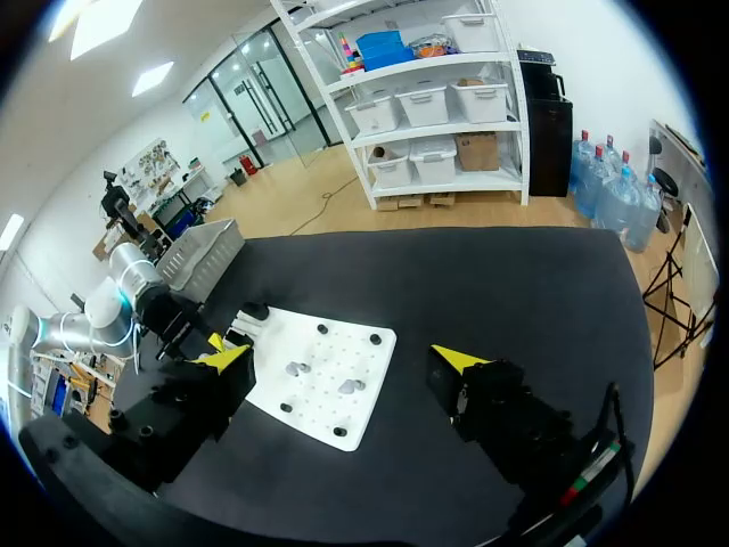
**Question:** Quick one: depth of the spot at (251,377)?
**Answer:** 9.6 centimetres.

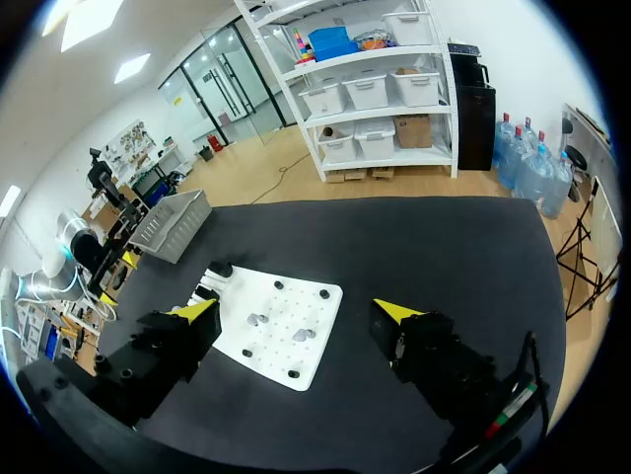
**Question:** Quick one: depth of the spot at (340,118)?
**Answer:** 131.2 centimetres.

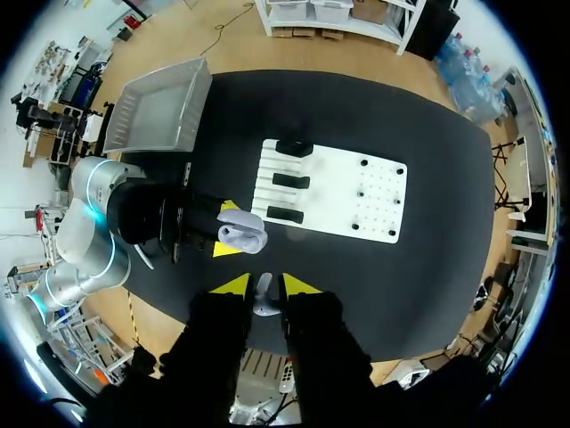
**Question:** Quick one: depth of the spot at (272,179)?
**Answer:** 32.8 centimetres.

